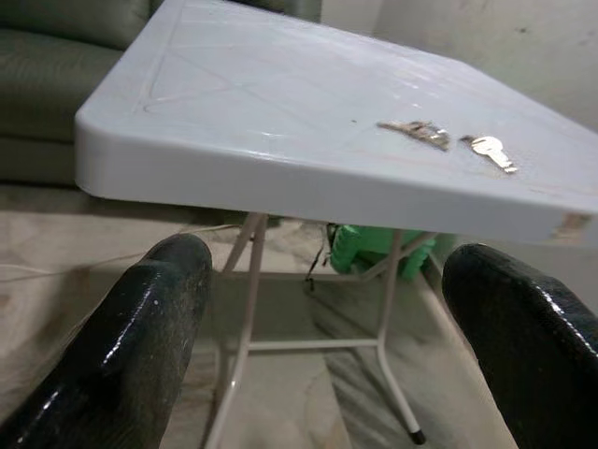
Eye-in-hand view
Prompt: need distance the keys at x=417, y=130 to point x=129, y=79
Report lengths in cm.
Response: About 25.5 cm, straight-line.

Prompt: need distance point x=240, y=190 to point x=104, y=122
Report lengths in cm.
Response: About 8.6 cm, straight-line.

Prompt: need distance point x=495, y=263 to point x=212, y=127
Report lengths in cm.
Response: About 21.2 cm, straight-line.

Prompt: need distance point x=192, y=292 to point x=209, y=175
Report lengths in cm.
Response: About 15.9 cm, straight-line.

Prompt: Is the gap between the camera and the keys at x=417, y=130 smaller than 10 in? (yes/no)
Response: No

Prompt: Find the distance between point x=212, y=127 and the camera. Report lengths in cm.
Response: That's 25.5 cm.

